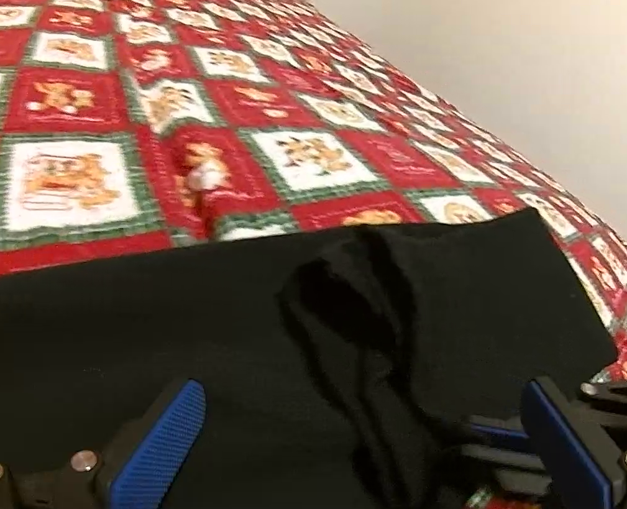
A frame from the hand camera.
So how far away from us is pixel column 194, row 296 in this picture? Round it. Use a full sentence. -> In camera coordinates, pixel column 194, row 296 has a depth of 6 in.
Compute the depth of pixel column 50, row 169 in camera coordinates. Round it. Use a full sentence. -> The range from the camera to pixel column 50, row 169 is 7 in.
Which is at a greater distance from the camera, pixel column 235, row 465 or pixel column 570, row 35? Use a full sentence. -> Of pixel column 235, row 465 and pixel column 570, row 35, the more remote from the camera is pixel column 570, row 35.
